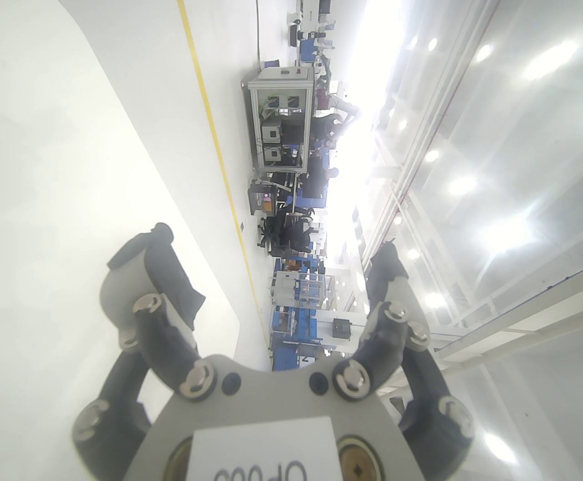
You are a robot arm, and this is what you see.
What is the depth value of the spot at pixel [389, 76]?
176.5 in
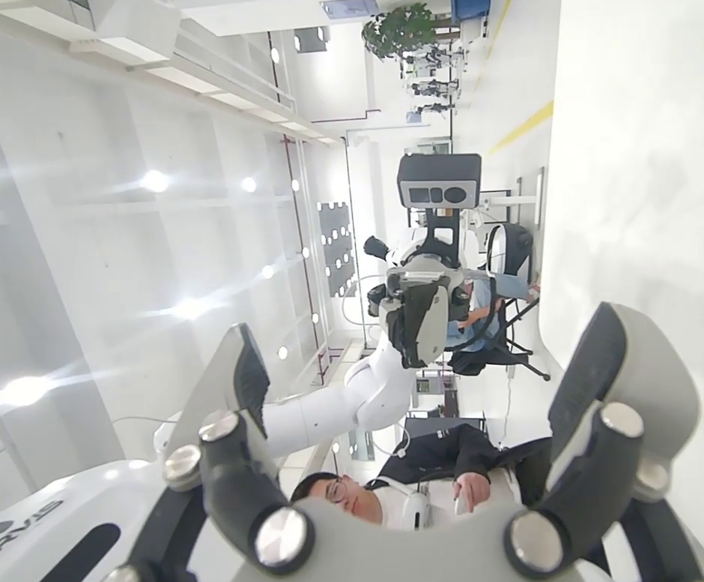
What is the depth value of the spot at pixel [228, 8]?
181.2 in
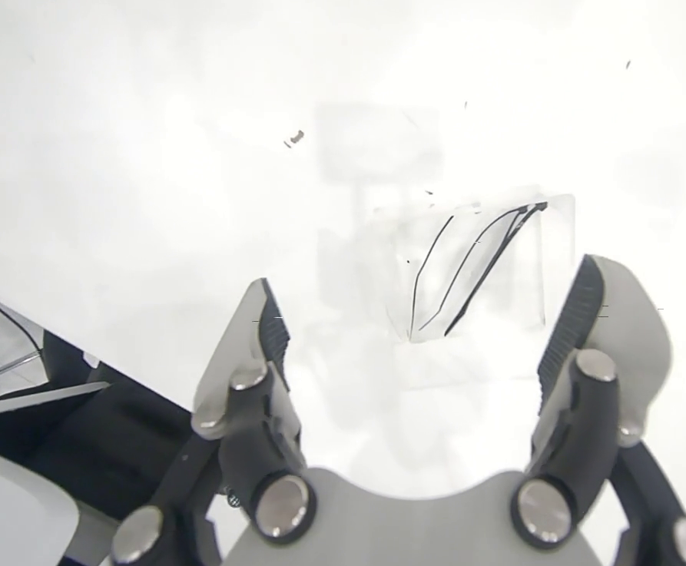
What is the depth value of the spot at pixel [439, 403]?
8.8 in
